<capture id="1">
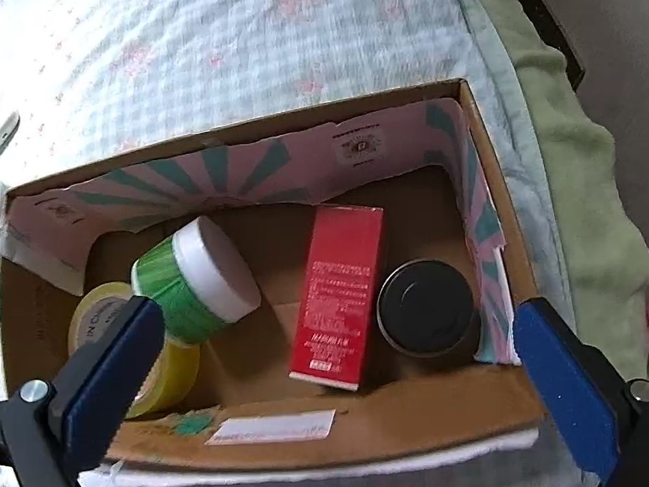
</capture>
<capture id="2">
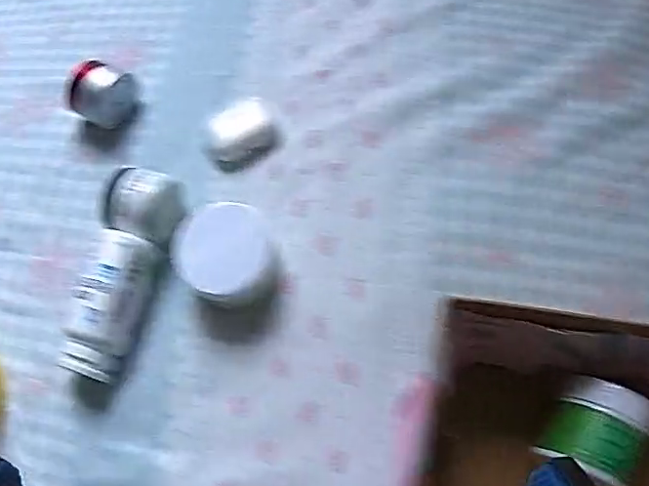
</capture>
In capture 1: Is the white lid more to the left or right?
left

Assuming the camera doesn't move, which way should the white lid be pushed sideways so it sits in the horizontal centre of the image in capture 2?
right

